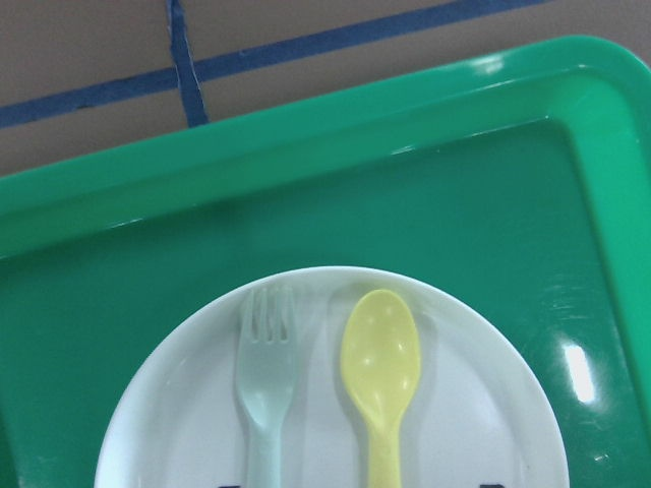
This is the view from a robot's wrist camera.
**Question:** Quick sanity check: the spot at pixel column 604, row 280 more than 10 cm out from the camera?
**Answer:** yes

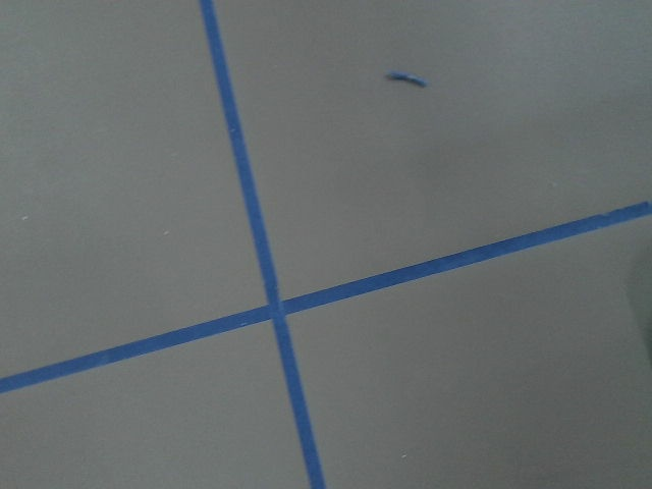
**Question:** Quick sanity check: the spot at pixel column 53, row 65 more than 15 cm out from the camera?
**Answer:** yes

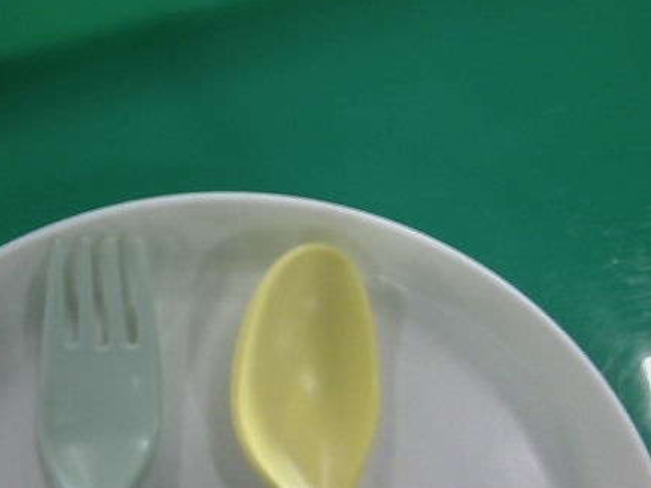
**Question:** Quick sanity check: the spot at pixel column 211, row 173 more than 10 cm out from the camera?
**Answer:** yes

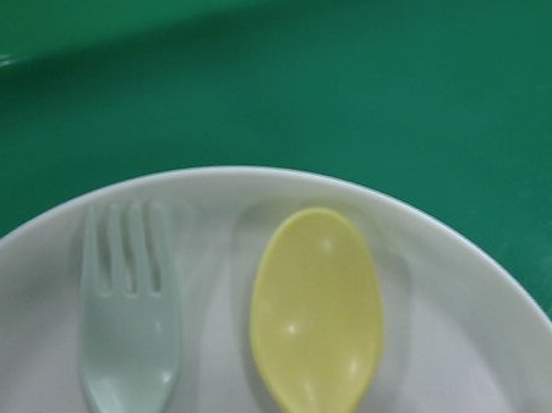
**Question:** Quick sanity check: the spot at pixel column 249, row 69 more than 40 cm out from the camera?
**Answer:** no

